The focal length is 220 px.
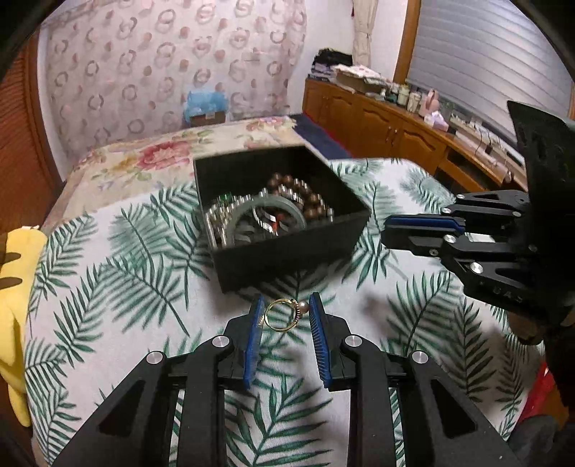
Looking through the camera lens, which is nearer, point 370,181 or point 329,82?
point 370,181

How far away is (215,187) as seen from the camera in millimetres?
226

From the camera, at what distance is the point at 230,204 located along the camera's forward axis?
0.21m

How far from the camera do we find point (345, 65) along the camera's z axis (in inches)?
58.16

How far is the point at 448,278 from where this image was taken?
206 mm

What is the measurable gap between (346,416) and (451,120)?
1804 mm

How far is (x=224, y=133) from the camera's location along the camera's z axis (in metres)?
1.05

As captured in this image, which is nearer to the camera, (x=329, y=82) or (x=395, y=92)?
(x=395, y=92)

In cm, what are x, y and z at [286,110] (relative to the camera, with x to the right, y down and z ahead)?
(-0.6, -131.9, 189.7)

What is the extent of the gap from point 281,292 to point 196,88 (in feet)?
6.56

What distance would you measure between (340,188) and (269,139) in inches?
38.73

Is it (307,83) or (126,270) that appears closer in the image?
(126,270)

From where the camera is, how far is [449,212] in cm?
12.8

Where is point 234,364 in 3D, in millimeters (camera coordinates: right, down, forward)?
(-19, 43, 69)

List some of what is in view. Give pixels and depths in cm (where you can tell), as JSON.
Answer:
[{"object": "pale green bangle", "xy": [266, 216]}, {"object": "wooden cabinet", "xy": [377, 122], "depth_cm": 128.4}, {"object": "gold ring", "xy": [282, 315]}, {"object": "black box", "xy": [288, 252], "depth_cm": 16.0}, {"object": "worktop", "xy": [108, 287], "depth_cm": 15.5}]

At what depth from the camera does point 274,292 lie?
178 mm

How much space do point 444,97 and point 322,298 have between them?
190.0 cm

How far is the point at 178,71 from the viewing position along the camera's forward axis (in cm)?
122.2
